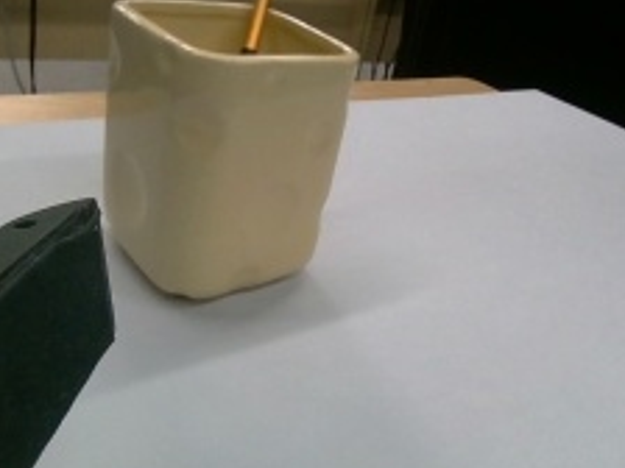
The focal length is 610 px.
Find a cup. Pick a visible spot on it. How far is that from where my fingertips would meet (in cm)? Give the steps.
Where the fingertips would meet: pixel (400, 225), depth: about 11.2 cm
Cup: pixel (224, 143), depth: about 22.1 cm
Ahead = object depth - fingertip depth = 22.1 - 11.2 = 10.9 cm
Right of the fingertips: about -5.4 cm
Down from the fingertips: about -2.8 cm
Distance = sqrt(ahead^2 + right^2 + down^2) = sqrt(10.9^2 + (-5.4)^2 + (-2.8)^2) = 12.5 cm
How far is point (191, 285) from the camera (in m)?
0.251
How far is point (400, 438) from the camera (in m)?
0.223
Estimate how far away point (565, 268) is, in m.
0.365
